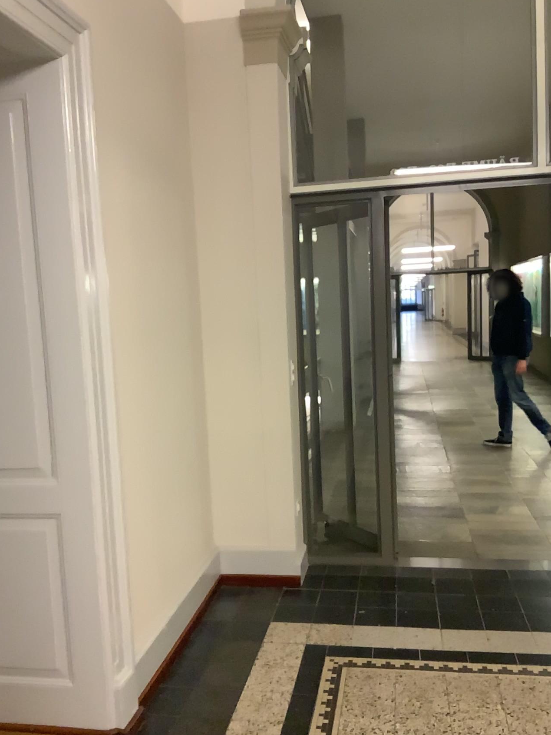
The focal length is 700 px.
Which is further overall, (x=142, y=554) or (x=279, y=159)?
(x=279, y=159)

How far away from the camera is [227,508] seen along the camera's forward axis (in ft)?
12.7

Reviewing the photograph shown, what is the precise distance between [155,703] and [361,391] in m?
2.01

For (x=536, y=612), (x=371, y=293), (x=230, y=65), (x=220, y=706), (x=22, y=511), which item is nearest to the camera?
(x=22, y=511)

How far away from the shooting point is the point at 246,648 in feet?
10.2

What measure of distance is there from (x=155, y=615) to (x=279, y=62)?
2823 mm

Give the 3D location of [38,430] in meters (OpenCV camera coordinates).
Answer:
(-0.82, 0.22, 2.42)

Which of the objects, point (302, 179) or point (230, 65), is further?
point (302, 179)

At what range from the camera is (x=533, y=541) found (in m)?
4.21

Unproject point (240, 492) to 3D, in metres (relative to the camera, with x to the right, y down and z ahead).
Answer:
(-0.19, 0.69, 3.86)

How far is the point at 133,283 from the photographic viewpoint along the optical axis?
2.86 metres

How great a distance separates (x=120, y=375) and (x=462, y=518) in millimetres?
2901

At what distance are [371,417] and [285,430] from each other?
556 mm

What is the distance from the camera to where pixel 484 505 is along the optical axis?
4.86m

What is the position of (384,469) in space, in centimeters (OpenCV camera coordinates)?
(63, 59, 404)

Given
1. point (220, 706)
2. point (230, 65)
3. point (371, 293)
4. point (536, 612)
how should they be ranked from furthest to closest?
point (371, 293) > point (230, 65) > point (536, 612) > point (220, 706)

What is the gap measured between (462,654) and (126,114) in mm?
2663

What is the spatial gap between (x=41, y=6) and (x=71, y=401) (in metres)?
1.22

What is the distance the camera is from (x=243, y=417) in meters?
3.81

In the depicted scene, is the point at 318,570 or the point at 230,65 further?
the point at 318,570

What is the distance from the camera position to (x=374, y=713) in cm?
257

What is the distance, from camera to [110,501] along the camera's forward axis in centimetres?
244

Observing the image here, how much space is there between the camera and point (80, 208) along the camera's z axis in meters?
2.36
